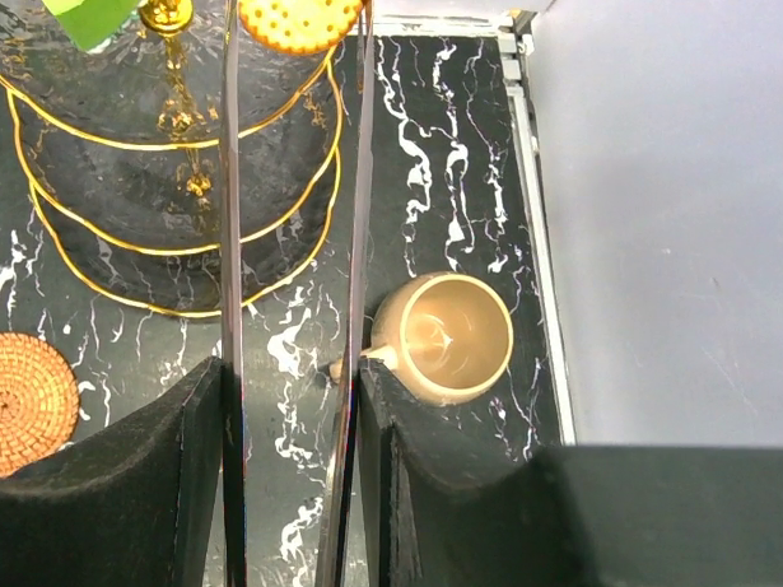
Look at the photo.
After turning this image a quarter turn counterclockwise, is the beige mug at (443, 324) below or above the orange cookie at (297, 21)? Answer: Above
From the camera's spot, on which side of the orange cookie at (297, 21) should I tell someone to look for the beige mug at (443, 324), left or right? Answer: Right
